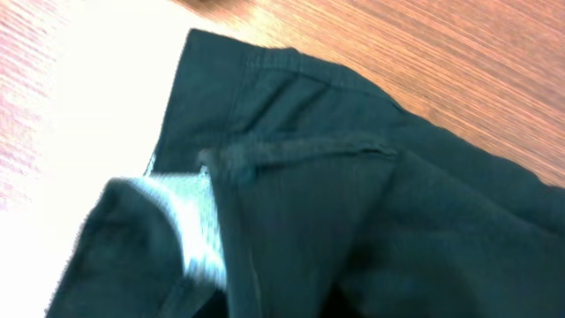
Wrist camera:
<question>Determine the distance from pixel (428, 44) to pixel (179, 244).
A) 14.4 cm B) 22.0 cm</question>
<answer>B</answer>
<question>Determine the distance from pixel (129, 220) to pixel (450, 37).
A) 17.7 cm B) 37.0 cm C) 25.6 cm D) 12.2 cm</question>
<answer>C</answer>
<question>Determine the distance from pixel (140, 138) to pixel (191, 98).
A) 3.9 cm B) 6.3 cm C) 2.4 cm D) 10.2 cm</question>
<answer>A</answer>
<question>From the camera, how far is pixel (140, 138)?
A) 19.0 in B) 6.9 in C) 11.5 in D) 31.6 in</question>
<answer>B</answer>
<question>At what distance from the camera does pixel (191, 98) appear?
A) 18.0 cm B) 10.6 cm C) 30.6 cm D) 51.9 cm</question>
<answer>A</answer>
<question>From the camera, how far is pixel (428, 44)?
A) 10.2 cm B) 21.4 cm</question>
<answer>B</answer>
